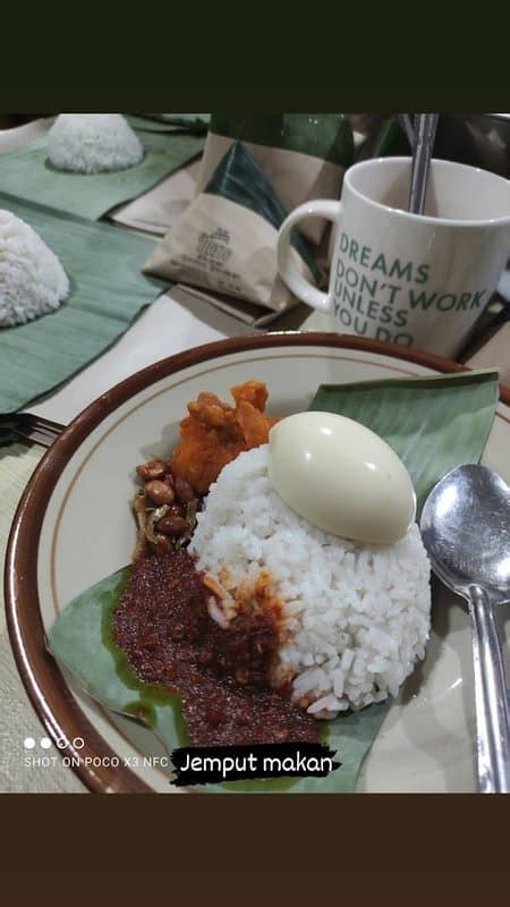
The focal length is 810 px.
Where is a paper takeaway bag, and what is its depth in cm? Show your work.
Pixel: (231, 237)
Edges: (229, 149), (243, 298)
Size in pixels = sqrt((243 - 229)^2 + (298 - 149)^2) = 150 px
True size: about 8.8 cm
Depth = focal length * true size / size in pixels = 810 * 8.8 / 150 = 47.5 cm
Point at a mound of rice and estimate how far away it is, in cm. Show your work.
Pixel: (320, 590)
Edges: (215, 483), (406, 676)
Size in pixels = sqrt((406 - 215)^2 + (676 - 483)^2) = 272 px
True size: about 9.7 cm
Depth = focal length * true size / size in pixels = 810 * 9.7 / 272 = 28.9 cm
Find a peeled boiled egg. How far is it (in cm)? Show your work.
Pixel: (341, 477)
Edges: (271, 429), (410, 525)
Size in pixels = sqrt((410 - 271)^2 + (525 - 429)^2) = 169 px
True size: about 6.1 cm
Depth = focal length * true size / size in pixels = 810 * 6.1 / 169 = 29.2 cm
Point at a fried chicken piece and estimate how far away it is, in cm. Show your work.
Pixel: (220, 433)
Edges: (178, 475), (265, 387)
Size in pixels = sqrt((265 - 178)^2 + (475 - 387)^2) = 124 px
True size: about 5.1 cm
Depth = focal length * true size / size in pixels = 810 * 5.1 / 124 = 33.3 cm
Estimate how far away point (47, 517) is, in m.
0.286
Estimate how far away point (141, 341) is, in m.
0.439
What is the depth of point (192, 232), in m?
0.482
